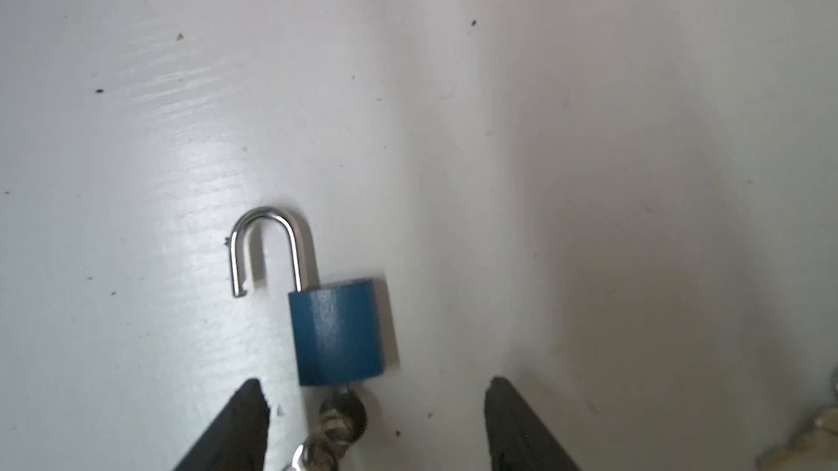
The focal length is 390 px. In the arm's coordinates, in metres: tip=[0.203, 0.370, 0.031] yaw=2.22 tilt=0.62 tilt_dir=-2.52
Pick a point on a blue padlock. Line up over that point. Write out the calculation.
Blue padlock: pixel (337, 341)
Going straight down, the gripper lands at: (371, 381)
Gap right in the image ≈ -0.009 m
Gap up in the image ≈ 0.009 m
Image right, in the arm's axes = (cos(yaw), sin(yaw)) = (cos(2.22), sin(2.22)) = (-0.605, 0.797)
Image up, in the arm's axes = (-sin(yaw), cos(yaw)) = (-0.797, -0.605)
Move = gap right * image right + gap up * image up = -0.009 * (-0.605, 0.797) + 0.009 * (-0.797, -0.605) = (-0.002, -0.013) m
Goal = tip + move = (0.203, 0.370) + (-0.002, -0.013) = (0.201, 0.357) m
Distance to move = sqrt((-0.002)^2 + (-0.013)^2) = 0.013 m
Lined up before the move (within 0.02 m)? 0.013 < 0.02, so yes
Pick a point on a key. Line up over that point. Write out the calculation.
Key: pixel (815, 445)
Going straight down, the gripper lands at: (371, 381)
Gap right in the image ≈ 0.127 m
Gap up in the image ≈ -0.019 m
Image right, in the arm's axes = (cos(yaw), sin(yaw)) = (cos(2.22), sin(2.22)) = (-0.605, 0.797)
Image up, in the arm's axes = (-sin(yaw), cos(yaw)) = (-0.797, -0.605)
Move = gap right * image right + gap up * image up = 0.127 * (-0.605, 0.797) + (-0.019) * (-0.797, -0.605) = (-0.062, 0.113) m
Goal = tip + move = (0.203, 0.370) + (-0.062, 0.113) = (0.141, 0.483) m
Distance to move = sqrt((-0.062)^2 + 0.113^2) = 0.129 m
Lined up before the move (within 0.02 m)? 0.129 >= 0.02, so no
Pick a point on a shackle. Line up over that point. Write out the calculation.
Shackle: pixel (267, 212)
Going straight down, the gripper lands at: (371, 381)
Gap right in the image ≈ -0.032 m
Gap up in the image ≈ 0.043 m
Image right, in the arm's axes = (cos(yaw), sin(yaw)) = (cos(2.22), sin(2.22)) = (-0.605, 0.797)
Image up, in the arm's axes = (-sin(yaw), cos(yaw)) = (-0.797, -0.605)
Move = gap right * image right + gap up * image up = -0.032 * (-0.605, 0.797) + 0.043 * (-0.797, -0.605) = (-0.015, -0.052) m
Goal = tip + move = (0.203, 0.370) + (-0.015, -0.052) = (0.188, 0.318) m
Distance to move = sqrt((-0.015)^2 + (-0.052)^2) = 0.054 m
Lined up before the move (within 0.02 m)? 0.054 >= 0.02, so no
